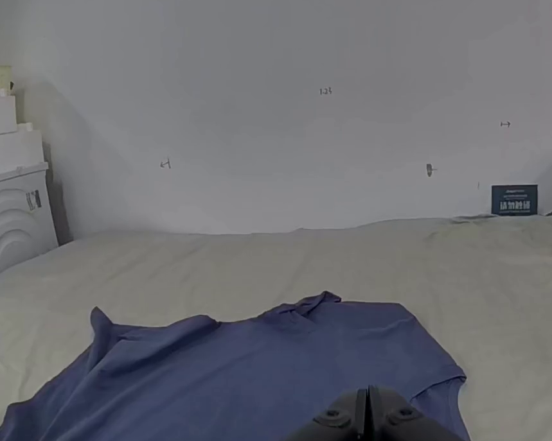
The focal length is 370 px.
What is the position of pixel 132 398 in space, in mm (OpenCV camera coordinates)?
(-209, 234, 449)

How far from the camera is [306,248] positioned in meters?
1.021

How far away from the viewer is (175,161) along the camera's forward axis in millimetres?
1399

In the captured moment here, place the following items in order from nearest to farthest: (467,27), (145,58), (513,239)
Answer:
(513,239)
(467,27)
(145,58)

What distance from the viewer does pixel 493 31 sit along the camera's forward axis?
3.166 ft

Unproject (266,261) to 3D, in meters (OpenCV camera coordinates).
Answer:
(-0.027, 0.106, 0.952)

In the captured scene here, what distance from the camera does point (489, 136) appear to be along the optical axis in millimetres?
1054

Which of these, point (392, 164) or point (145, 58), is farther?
point (145, 58)

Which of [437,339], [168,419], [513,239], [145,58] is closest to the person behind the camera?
[168,419]

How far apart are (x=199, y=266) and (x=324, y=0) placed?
0.944 metres

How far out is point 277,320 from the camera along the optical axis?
0.609 metres

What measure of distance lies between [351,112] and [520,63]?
0.613m

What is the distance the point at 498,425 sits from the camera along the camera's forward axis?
303mm

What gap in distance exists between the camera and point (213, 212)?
139.8cm

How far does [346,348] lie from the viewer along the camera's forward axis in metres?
0.503

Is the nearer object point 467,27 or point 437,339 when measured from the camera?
point 437,339

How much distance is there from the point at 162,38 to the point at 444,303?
1.352 meters

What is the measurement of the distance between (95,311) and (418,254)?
29.17 inches

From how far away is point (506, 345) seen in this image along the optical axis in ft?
1.400

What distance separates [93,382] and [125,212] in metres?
1.145

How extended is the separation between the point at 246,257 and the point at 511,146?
3.078 ft

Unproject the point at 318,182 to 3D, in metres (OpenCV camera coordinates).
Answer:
(0.144, -0.131, 1.258)

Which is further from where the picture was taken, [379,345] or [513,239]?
[513,239]
